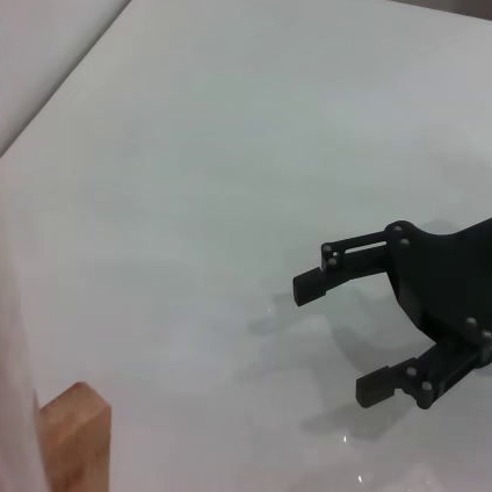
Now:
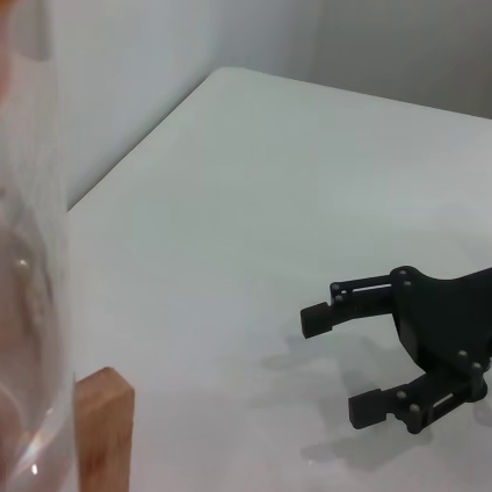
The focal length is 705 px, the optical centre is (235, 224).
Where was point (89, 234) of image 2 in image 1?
[46, 185]
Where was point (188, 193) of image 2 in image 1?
[149, 128]
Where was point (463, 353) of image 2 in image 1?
[472, 320]
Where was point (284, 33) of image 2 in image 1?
out of view
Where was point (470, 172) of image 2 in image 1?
[442, 85]
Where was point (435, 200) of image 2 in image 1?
[409, 119]
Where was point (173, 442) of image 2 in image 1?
[164, 417]
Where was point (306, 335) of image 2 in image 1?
[299, 303]
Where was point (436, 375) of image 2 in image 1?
[446, 347]
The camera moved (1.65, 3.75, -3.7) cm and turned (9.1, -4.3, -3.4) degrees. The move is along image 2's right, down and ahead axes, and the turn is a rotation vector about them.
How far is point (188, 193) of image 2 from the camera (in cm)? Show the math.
Same point in image 1: (149, 128)
Lens distortion: small
With the camera's turn undone = (149, 128) rotated by (-9.1, 4.3, 3.4) degrees = (205, 238)
Disparity in y = 238 - 193 = 45 px
Pixels from centre = 238 - 224 = 14 px
Depth = (focal length × move down - pixels from centre × move ahead) / disparity = (705 × 3.75 - 14 × (-3.7)) / 45 = (2643.75 - (-51.8)) / 45 = 2695.55 / 45 = 59.9 cm
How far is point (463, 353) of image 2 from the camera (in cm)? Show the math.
Same point in image 1: (472, 320)
Lens distortion: small
With the camera's turn undone = (472, 320) rotated by (-9.1, 4.3, 3.4) degrees = (533, 459)
Disparity in y = 459 - 353 = 106 px
Pixels from centre = 459 - 224 = 235 px
Depth = (focal length × move down - pixels from centre × move ahead) / disparity = (705 × 3.75 - 235 × (-3.7)) / 106 = (2643.75 - (-869.5)) / 106 = 3513.25 / 106 = 33.1 cm
